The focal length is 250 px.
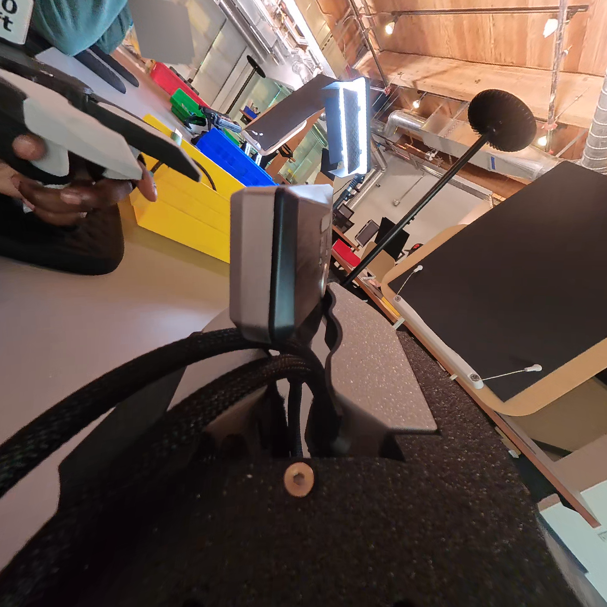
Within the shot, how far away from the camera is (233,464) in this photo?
52mm

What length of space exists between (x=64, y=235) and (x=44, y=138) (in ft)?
0.350

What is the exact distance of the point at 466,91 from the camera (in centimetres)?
314.9

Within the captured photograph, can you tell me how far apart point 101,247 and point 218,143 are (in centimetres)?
68.9

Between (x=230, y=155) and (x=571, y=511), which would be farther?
(x=571, y=511)

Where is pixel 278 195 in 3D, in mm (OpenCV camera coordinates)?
(-6, -24, 58)

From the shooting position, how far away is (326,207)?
0.290ft

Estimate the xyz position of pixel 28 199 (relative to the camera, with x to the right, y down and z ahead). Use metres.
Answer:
(-0.201, -0.076, 0.186)

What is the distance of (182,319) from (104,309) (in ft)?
0.236

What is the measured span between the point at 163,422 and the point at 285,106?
4.773ft

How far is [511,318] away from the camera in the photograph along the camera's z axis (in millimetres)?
434

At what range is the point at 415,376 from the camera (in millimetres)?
78

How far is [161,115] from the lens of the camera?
0.887 metres

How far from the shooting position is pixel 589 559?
283.2 cm

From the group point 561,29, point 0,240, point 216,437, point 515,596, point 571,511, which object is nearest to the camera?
point 515,596

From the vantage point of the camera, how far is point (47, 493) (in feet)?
0.408
